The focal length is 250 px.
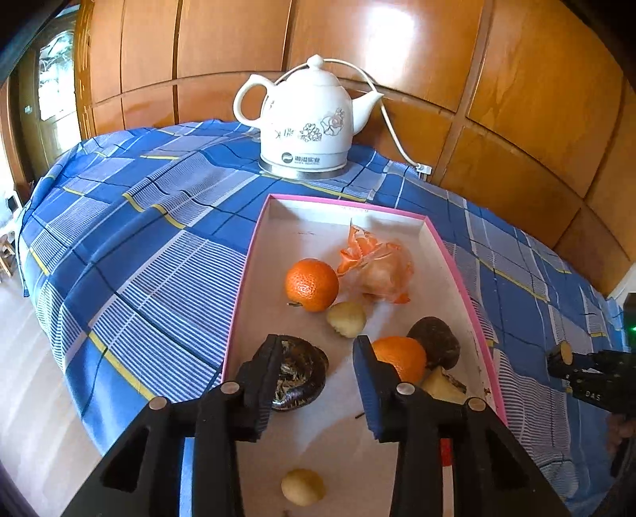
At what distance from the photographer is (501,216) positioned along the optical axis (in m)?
0.429

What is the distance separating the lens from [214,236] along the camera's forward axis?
0.239 m

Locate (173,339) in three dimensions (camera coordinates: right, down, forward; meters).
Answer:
(-0.107, 0.046, 0.157)

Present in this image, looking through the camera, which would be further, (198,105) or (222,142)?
(198,105)

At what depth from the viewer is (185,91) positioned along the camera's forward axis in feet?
1.570

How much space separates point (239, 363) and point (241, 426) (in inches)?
3.41

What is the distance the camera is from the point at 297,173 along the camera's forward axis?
0.344 m

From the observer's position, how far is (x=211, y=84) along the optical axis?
45.3 cm

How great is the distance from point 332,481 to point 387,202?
0.323 meters

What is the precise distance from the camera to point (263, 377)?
8.6 cm

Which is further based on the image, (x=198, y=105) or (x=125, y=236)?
(x=198, y=105)

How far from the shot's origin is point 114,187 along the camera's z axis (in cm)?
30.3

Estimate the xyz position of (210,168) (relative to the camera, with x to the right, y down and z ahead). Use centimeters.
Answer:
(-16.9, -17.6, 33.8)

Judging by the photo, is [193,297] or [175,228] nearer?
[193,297]

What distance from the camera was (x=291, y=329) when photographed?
0.177 m

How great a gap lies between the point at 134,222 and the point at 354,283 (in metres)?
0.244

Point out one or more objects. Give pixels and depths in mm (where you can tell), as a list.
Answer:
- small yellow-green fruit [347, 319]: 171 mm
- small yellow fruit [301, 486]: 91 mm
- wooden wall panels [516, 99]
- white electric kettle [308, 123]: 286 mm
- pink-rimmed tray [254, 247]: 198 mm
- bagged orange fruit [378, 271]: 175 mm

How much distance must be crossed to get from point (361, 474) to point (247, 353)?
0.110 m
